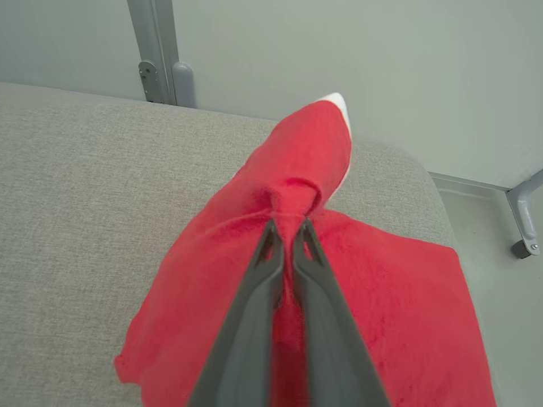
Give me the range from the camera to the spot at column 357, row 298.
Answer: 0.218 metres
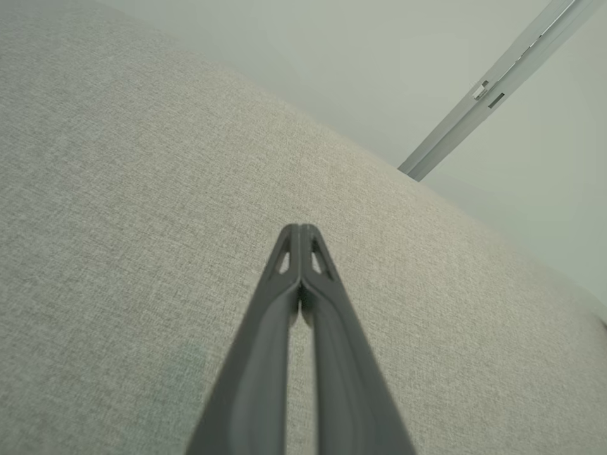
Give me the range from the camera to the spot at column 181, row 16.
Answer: 0.594 metres
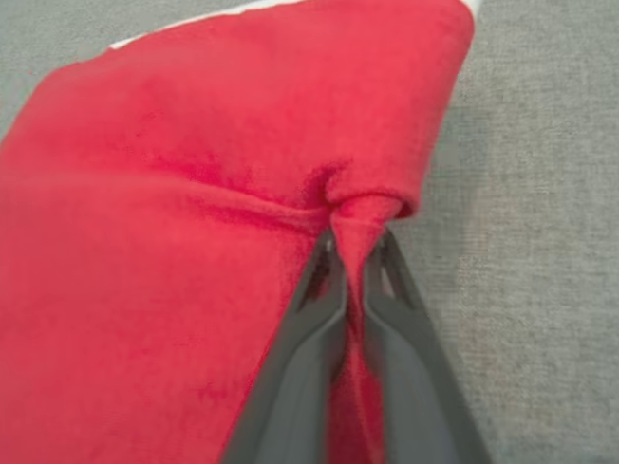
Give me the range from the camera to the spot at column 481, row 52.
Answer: 0.173 metres
